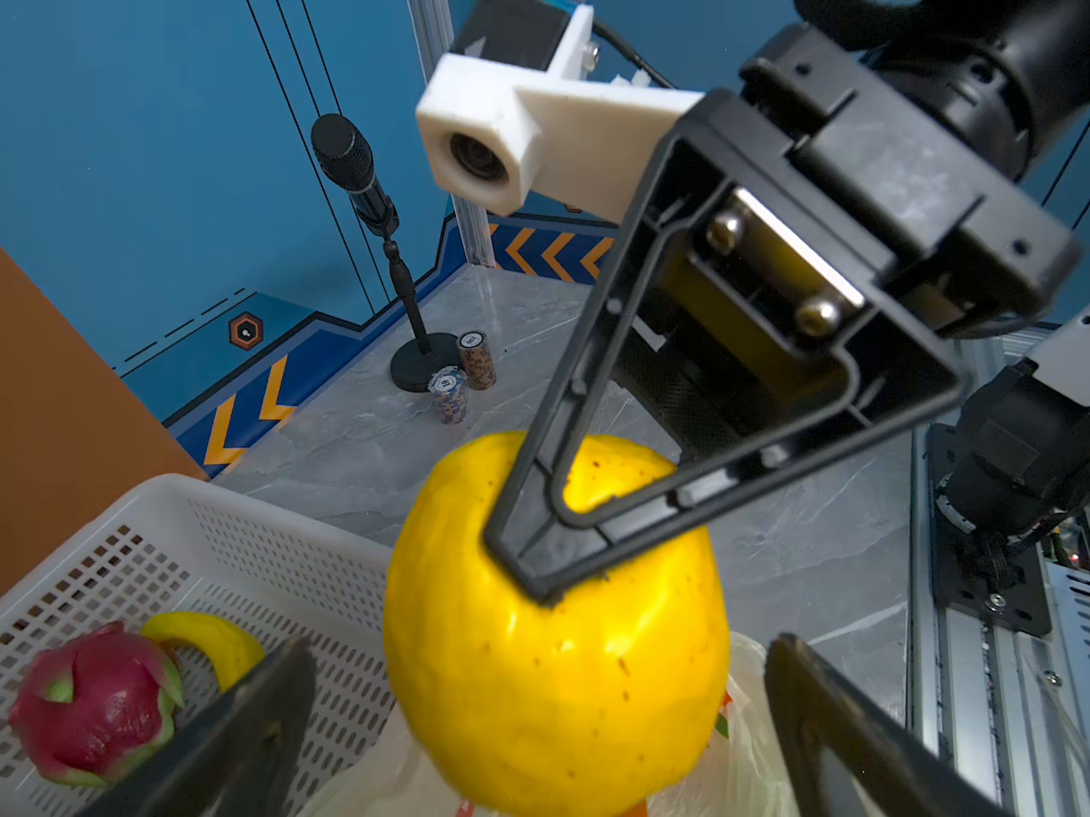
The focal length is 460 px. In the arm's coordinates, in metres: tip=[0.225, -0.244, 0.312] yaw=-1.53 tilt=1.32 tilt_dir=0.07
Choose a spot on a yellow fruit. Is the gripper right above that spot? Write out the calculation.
Yellow fruit: at (554, 679)
Going straight down, the gripper lands at: (537, 665)
Error right in the image ≈ 0.005 m
Error up in the image ≈ -0.010 m
Image right, in the arm's axes = (cos(yaw), sin(yaw)) = (cos(-1.53), sin(-1.53)) = (0.041, -0.999)
Image up, in the arm's axes = (-sin(yaw), cos(yaw)) = (0.999, 0.041)
Move = error right · image right + error up · image up = 0.005 · (0.041, -0.999) + (-0.010) · (0.999, 0.041) = (-0.010, -0.005) m
Goal = tip + move = (0.225, -0.244) + (-0.010, -0.005) = (0.215, -0.249) m
Length of the move = √((-0.010)² + (-0.005)²) = 0.011 m
Lined up (within 0.02 m)? 0.011 < 0.02, so yes
